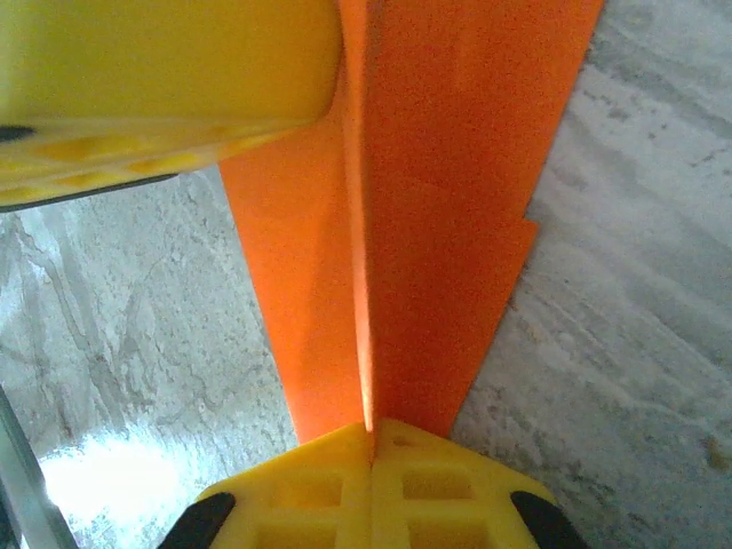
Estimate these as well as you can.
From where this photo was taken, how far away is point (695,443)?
It's about 6.6 centimetres away.
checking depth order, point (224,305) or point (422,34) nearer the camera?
Point (422,34), it seems.
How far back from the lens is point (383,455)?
The depth is 7.5 centimetres.
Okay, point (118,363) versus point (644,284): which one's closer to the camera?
Point (644,284), it seems.
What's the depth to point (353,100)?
Estimated at 9.2 centimetres.
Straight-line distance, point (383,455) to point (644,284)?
Straight line: 5.1 centimetres.
